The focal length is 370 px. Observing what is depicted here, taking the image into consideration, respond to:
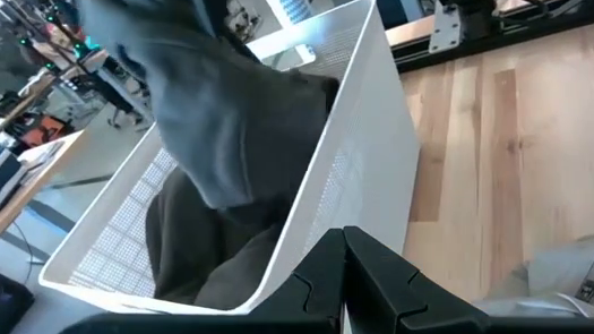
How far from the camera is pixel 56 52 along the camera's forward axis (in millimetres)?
3621

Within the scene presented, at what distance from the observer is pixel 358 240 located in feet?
0.305

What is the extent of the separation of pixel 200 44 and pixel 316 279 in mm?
243

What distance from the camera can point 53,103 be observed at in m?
4.407

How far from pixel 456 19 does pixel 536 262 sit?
49.7cm

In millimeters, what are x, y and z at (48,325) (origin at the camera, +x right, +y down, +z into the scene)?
(-1636, 1042, 2413)

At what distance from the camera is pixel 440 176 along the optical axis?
1.548 feet

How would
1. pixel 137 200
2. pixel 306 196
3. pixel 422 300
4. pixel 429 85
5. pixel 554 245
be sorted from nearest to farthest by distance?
pixel 422 300 < pixel 306 196 < pixel 554 245 < pixel 137 200 < pixel 429 85

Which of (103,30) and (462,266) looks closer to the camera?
(103,30)

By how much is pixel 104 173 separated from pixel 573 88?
3.862 m

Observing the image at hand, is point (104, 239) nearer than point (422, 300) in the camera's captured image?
No

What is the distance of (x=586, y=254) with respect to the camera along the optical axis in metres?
0.288

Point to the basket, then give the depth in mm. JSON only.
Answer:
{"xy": [333, 187], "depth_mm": 290}

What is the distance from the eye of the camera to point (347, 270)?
3.37 inches

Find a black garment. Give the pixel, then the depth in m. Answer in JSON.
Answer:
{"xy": [206, 96], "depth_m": 0.287}

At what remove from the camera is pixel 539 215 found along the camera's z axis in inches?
14.51

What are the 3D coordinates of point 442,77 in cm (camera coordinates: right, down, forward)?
(24.6, -15.0, 61.1)

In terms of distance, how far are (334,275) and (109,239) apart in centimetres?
41.4

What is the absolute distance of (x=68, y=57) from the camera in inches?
141.51
